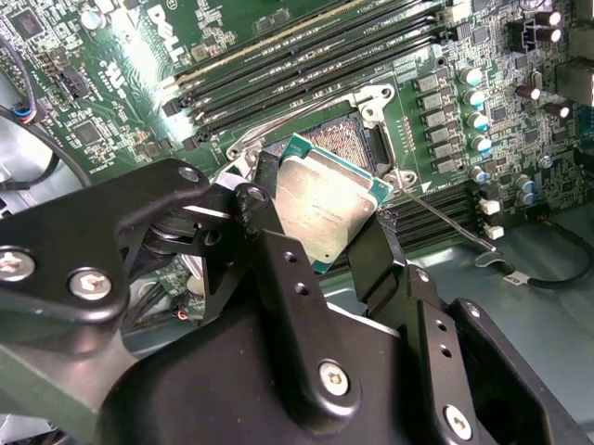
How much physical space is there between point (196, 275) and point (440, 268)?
0.172m

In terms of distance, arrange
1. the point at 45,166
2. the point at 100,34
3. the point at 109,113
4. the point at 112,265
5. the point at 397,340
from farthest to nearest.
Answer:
the point at 45,166
the point at 109,113
the point at 100,34
the point at 397,340
the point at 112,265

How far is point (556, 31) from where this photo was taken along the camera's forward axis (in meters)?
0.179

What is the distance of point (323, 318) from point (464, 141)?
0.608 ft

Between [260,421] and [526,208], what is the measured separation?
0.813 ft

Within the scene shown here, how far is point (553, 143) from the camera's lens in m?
0.221

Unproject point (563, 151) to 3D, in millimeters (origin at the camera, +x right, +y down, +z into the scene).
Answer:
(165, -42, 223)

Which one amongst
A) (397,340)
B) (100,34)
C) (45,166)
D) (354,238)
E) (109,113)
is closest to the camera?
(397,340)

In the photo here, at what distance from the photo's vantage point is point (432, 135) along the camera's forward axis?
0.212 meters

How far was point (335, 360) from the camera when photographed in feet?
0.220

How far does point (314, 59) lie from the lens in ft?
0.634

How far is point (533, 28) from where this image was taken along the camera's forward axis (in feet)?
0.596

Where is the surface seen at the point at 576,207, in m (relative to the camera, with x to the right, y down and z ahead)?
(0.187, -0.009, 0.242)

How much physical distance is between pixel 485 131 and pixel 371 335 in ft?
0.583

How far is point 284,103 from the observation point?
0.670 feet

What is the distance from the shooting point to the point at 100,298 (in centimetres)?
6.1

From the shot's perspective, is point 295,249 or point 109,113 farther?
point 109,113

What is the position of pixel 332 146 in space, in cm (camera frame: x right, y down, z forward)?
(2.2, -4.4, 21.8)

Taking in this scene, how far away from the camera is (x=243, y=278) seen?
0.093 metres

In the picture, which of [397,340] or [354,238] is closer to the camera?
[397,340]

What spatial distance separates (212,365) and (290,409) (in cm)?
1.5

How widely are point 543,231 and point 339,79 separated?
16.7cm

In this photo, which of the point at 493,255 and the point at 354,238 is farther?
the point at 493,255
